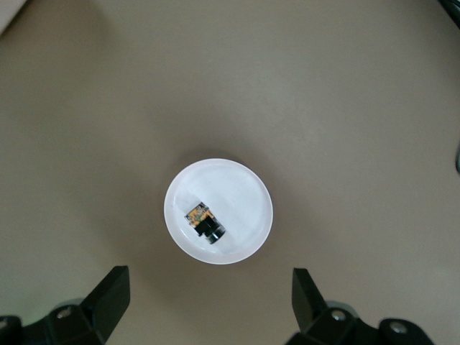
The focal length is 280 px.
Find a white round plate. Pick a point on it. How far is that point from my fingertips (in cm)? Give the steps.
Where the fingertips would meet: pixel (213, 274), depth ≈ 16.4 cm
White round plate: pixel (228, 188), depth ≈ 47.4 cm
Forward = object depth - fingertip depth = 47.4 - 16.4 = 31.0 cm
Right of the fingertips ≈ 0.6 cm
Down from the fingertips ≈ -3.4 cm
Straight-line distance = √(forward² + right² + down²) = √(31.0² + 0.6² + (-3.4)²) = 31.2 cm
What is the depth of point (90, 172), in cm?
50.3
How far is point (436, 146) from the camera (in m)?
0.432
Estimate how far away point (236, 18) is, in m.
0.435
